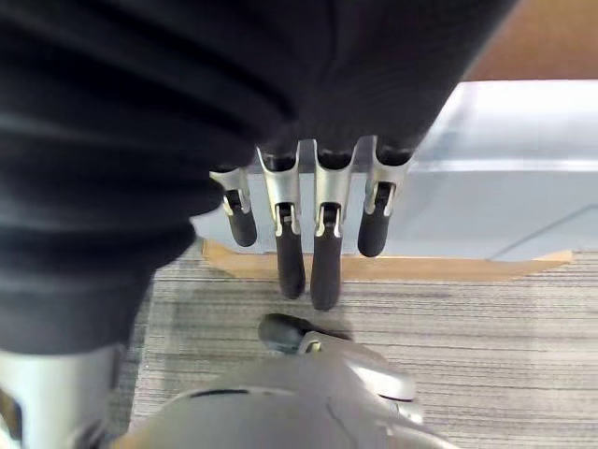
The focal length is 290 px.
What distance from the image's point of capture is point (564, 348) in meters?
0.525

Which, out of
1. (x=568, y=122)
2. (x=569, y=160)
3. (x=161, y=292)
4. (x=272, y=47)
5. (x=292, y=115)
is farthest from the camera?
(x=161, y=292)

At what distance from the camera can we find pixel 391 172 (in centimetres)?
12.6

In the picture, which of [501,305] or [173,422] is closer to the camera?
[173,422]

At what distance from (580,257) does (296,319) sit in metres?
0.560

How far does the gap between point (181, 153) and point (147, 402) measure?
650mm

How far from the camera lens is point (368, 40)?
6.0 cm

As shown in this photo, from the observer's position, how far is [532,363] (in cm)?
52.8

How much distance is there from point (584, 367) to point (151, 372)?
796mm

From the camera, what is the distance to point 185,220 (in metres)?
0.077

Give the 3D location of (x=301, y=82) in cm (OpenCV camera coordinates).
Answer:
(0.4, -3.8, 7.1)

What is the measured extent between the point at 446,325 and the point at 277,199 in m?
0.551

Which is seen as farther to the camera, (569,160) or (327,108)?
(569,160)

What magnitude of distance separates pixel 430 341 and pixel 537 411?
0.205 meters

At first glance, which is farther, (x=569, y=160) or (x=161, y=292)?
(x=161, y=292)

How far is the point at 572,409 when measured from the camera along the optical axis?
1.630 ft

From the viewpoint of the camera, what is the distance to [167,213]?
7.0 centimetres

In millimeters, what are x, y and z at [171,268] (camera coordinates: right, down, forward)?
(-248, 65, 648)

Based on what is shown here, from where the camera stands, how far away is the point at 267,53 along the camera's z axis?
6.0 cm

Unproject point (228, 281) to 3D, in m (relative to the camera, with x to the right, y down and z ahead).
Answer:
(-0.117, 0.087, 0.616)

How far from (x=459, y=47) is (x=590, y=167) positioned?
0.550 ft

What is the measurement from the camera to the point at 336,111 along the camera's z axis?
0.084m

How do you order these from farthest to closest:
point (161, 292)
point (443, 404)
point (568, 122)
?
point (161, 292), point (443, 404), point (568, 122)
